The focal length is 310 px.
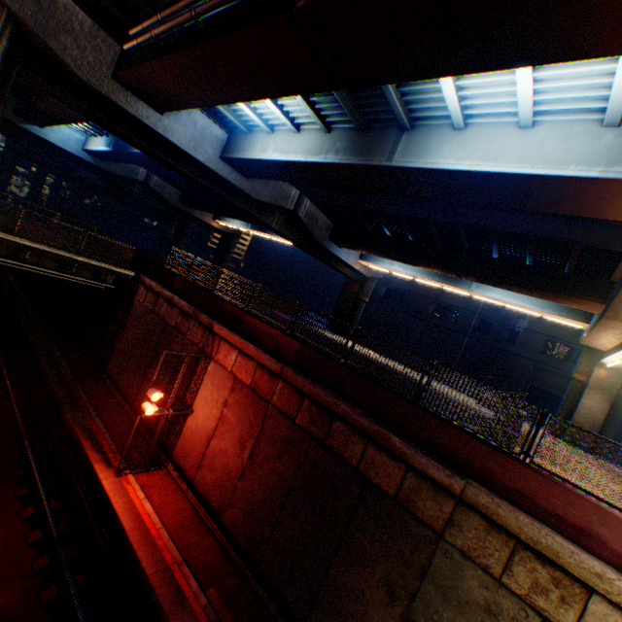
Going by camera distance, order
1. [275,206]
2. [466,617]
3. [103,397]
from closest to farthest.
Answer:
[466,617]
[103,397]
[275,206]

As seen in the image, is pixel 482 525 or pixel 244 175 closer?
pixel 482 525

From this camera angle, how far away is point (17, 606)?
7785 millimetres

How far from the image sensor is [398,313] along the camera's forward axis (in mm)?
42969

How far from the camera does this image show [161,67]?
10359 mm

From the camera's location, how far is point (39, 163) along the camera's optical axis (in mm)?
63625

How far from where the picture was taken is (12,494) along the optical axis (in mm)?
10469

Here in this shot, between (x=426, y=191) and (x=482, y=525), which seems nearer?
(x=482, y=525)

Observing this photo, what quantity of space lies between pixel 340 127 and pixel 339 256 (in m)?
15.7

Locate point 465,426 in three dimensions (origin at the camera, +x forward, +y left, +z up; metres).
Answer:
(7.53, -3.73, -2.79)

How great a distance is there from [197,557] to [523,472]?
9544 mm

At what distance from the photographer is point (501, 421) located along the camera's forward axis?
7230mm

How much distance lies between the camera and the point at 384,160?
10750 millimetres

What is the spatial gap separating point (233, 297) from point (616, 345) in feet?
84.3

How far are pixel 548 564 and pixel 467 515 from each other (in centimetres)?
147

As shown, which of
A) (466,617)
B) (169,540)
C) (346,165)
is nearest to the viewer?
(466,617)

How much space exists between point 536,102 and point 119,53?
15.0 m

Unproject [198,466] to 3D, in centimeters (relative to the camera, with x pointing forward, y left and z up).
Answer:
(1218, 440, -611)

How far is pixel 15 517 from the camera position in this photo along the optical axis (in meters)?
9.80

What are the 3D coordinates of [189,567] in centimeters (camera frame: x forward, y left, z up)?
(920, 361, -757)

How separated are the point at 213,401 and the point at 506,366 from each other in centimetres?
3425

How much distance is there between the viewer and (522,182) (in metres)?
8.54

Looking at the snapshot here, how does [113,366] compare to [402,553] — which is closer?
[402,553]
